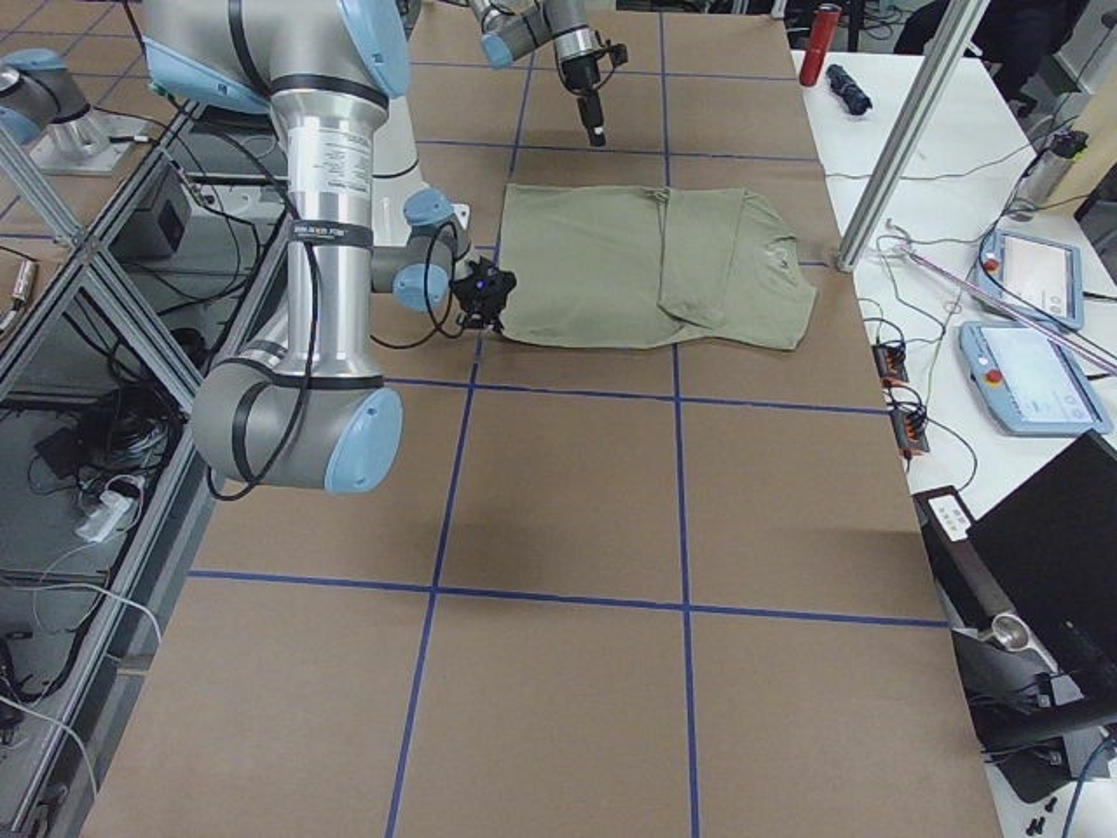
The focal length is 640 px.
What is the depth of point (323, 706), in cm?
92.3
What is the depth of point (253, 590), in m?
1.024
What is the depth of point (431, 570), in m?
1.042
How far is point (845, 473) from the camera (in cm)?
114.5
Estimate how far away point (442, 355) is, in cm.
130.4
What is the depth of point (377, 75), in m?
0.638
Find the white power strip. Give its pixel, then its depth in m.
(116, 505), 1.852 m
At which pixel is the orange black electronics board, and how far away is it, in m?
(890, 360), 1.378 m
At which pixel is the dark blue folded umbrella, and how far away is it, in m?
(842, 82), 2.040 m
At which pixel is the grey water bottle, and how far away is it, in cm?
(1051, 164), 165.9 cm
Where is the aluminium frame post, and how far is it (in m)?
(957, 28), 1.021 m
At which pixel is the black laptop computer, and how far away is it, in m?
(1049, 547), 0.875 m
